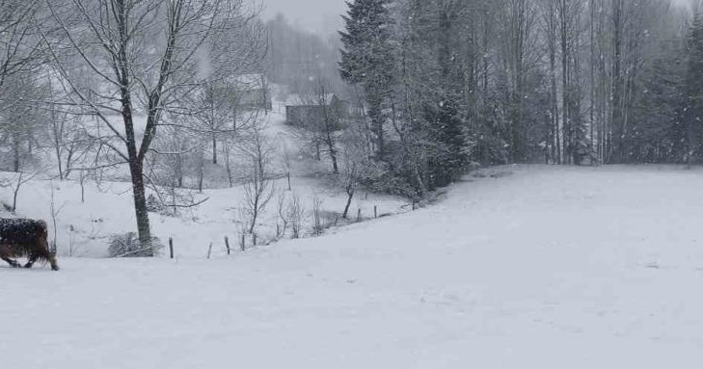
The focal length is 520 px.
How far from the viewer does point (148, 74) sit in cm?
1304

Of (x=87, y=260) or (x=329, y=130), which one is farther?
(x=329, y=130)

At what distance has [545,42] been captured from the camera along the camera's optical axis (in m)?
40.1

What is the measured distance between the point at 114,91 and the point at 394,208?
740 inches

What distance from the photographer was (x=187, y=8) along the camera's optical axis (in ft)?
41.8

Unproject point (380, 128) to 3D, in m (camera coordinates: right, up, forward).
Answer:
(1.99, 3.62, 33.81)

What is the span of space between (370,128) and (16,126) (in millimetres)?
23141

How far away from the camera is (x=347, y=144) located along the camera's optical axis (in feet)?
110

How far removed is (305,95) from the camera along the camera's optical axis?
46385 millimetres

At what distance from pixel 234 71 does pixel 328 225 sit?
12048 mm

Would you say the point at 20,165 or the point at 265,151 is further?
the point at 265,151

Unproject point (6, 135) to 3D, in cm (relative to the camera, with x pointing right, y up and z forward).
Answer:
(-786, 117, 1345)

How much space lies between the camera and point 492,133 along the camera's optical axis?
124 feet

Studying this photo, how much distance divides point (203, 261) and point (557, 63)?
37573mm

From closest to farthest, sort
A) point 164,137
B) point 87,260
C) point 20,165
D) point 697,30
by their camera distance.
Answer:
point 87,260 < point 164,137 < point 20,165 < point 697,30

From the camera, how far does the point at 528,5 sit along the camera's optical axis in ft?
129

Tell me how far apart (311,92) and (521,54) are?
2012cm

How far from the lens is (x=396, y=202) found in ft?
104

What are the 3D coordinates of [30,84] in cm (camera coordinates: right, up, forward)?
(-720, 231, 1311)

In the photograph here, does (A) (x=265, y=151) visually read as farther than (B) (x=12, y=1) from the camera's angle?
Yes

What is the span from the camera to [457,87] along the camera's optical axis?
34.0m

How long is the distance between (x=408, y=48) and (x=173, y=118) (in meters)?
20.1

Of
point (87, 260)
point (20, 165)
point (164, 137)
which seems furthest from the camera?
point (20, 165)
